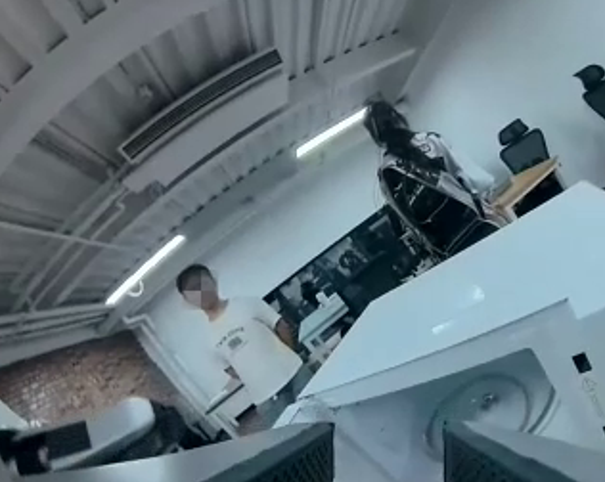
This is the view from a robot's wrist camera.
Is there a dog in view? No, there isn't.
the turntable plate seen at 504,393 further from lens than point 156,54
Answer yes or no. No.
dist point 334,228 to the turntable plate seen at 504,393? Roughly 4.30 m.
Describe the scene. A tilted view shows an indoor room with a pale ribbed ceiling, long strip lights and a patch of brick wall. Two people stand in the room, one in a white T-shirt and one with long dark hair, with office chairs behind. In the foreground, dark gripper fingers are in front of an open white microwave.
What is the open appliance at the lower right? A white microwave.
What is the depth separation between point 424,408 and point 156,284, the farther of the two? Roughly 3.76 m.
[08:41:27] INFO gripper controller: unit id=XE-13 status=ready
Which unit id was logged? The logged unit id is XE-13.
